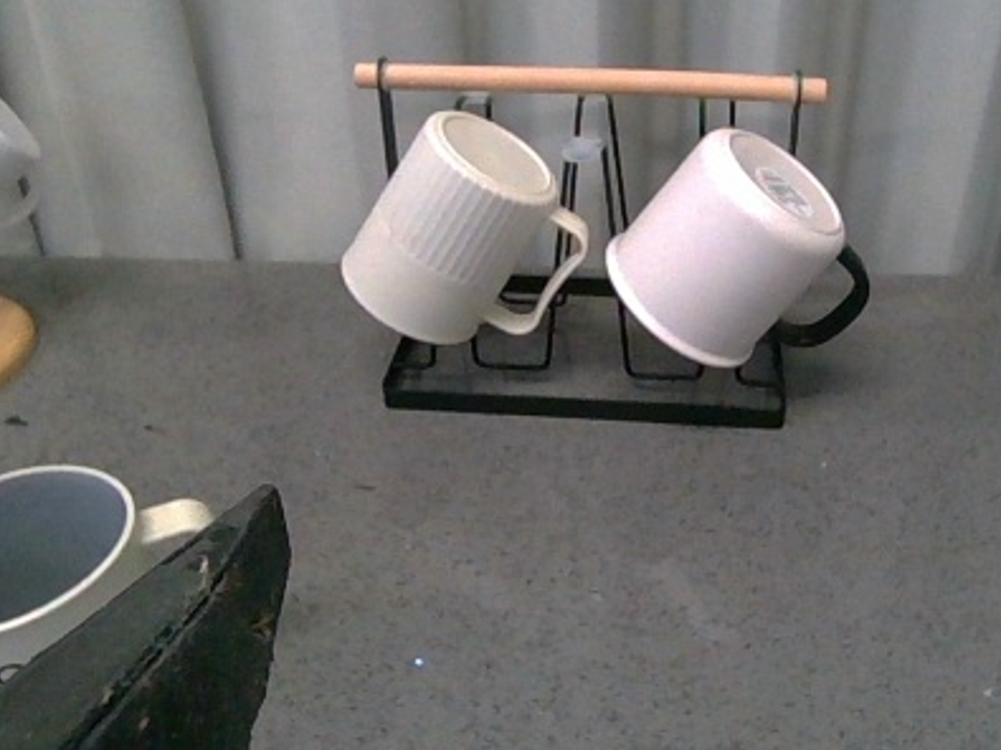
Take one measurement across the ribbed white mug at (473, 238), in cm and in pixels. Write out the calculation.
True span ≈ 11.5 cm
Edges: (413, 335), (530, 148)
Apparent span = √((530 − 413)² + (335 − 148)²) = 221 px
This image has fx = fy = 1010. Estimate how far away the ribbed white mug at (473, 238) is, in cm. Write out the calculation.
Distance = focal length × true span / apparent span = 1010 × 11.5 / 221 = 52.6 cm
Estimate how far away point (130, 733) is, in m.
0.07
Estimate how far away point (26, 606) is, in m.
0.38
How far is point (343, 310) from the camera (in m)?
0.66
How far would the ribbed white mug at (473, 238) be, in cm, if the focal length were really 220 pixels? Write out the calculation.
Distance = focal length × true span / apparent span = 220 × 11.5 / 221 = 11.4 cm
